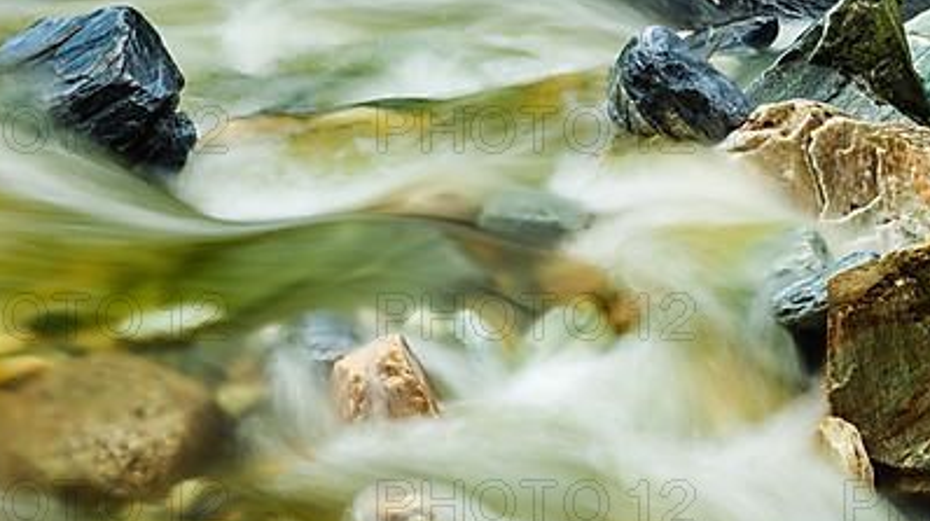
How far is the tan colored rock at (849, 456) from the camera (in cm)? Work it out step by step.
Endpoints: (818, 424), (874, 477)
True size ≈ 19.2 cm
Size in the image = √((874 - 818)² + (477 - 424)²) = 77 px
Focal length ≈ 1540 px
Distance = focal length · true size / size in the image = 1540 · 19.2 / 77 = 384.0 cm
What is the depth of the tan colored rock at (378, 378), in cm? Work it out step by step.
Endpoints: (331, 389), (435, 389)
True size ≈ 25.1 cm
Size in the image = 435 - 331 = 104 px
Distance = focal length · true size / size in the image = 1540 · 25.1 / 104 = 371.7 cm
